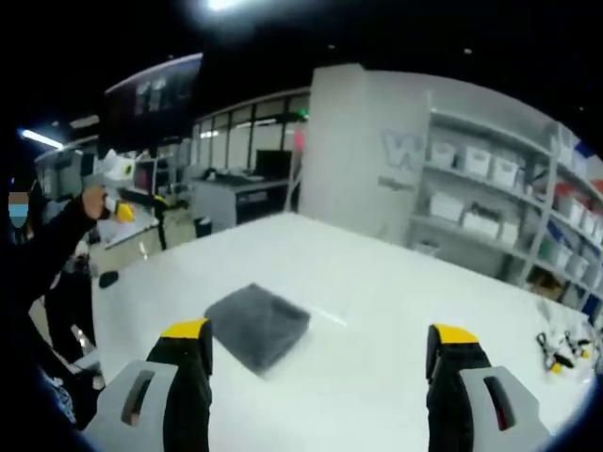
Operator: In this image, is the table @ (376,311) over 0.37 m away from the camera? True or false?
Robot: True
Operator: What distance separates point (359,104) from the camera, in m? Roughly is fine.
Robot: 2.20 m
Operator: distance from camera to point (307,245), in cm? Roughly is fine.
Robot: 87 cm
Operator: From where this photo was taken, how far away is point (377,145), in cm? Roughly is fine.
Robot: 236 cm
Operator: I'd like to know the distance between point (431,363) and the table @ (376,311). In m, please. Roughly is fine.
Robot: 0.48 m
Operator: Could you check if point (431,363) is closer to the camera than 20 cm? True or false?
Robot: True
